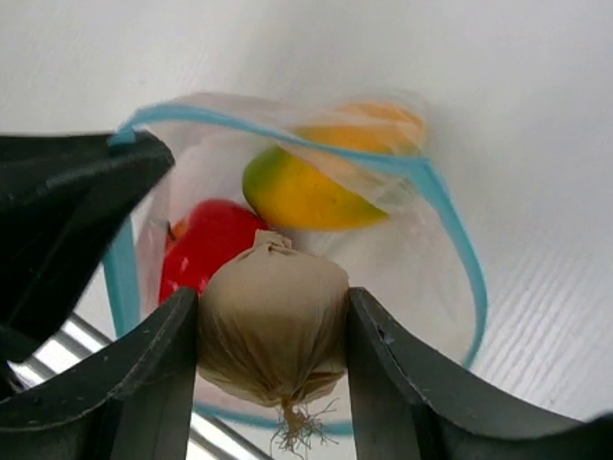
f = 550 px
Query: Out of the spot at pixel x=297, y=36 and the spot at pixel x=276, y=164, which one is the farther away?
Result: The spot at pixel x=297, y=36.
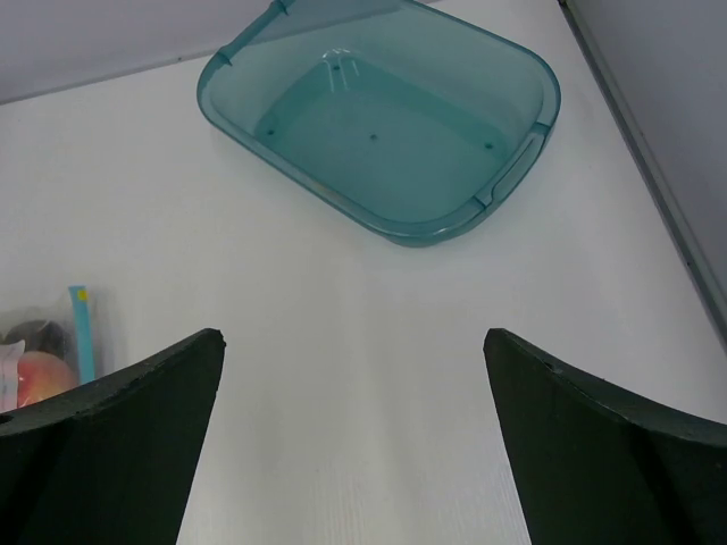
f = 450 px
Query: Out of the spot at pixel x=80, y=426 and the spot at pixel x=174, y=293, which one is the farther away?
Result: The spot at pixel x=174, y=293.
